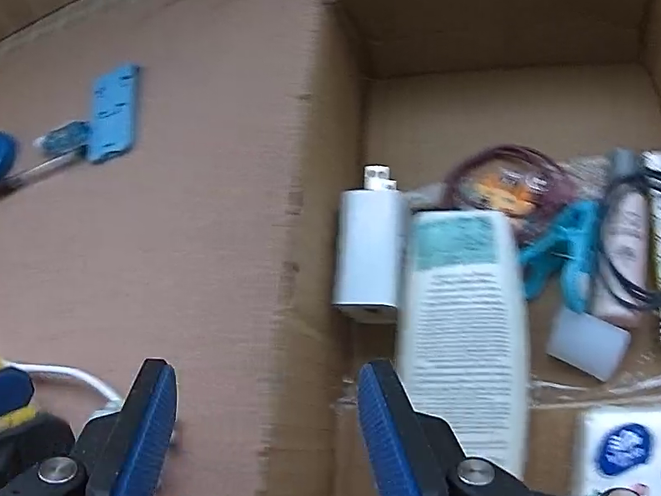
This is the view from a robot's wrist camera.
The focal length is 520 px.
In pixel coordinates where y counts downward from the top row, which of the white bottle at pixel (x=468, y=329) or the sticker packet at pixel (x=649, y=463) has the smaller y value?

the white bottle

Moving your eyes upward from the bottom of the picture, which do you hit first: the white bottle at pixel (x=468, y=329) or the sticker packet at pixel (x=649, y=463)?

the sticker packet

If the robot was trying to centre the white bottle at pixel (x=468, y=329), did its aim overshoot to the left?

yes

Stretching a string straight from the camera to each, which of the sticker packet at pixel (x=649, y=463) or the white charger needs more string?

the white charger

Reading this image like a line of Arabic text, which would you reach first, the white charger or the sticker packet at pixel (x=649, y=463)?

the sticker packet

Which direction should the white bottle at pixel (x=468, y=329) be nudged, right or left, to bring it sideways toward the sticker packet at pixel (x=649, y=463) in the picture?

right

